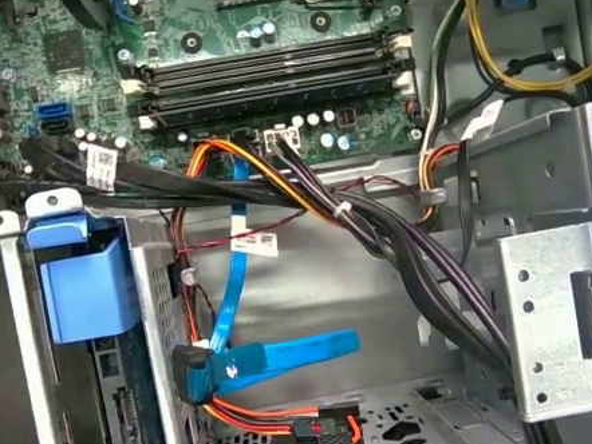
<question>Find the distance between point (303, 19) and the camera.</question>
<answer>31.3 centimetres</answer>
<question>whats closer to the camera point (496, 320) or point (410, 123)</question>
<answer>point (496, 320)</answer>
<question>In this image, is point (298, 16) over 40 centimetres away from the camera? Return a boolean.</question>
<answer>false</answer>
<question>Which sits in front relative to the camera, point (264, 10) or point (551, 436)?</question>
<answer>point (551, 436)</answer>
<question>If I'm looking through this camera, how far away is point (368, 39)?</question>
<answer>30.9 centimetres</answer>
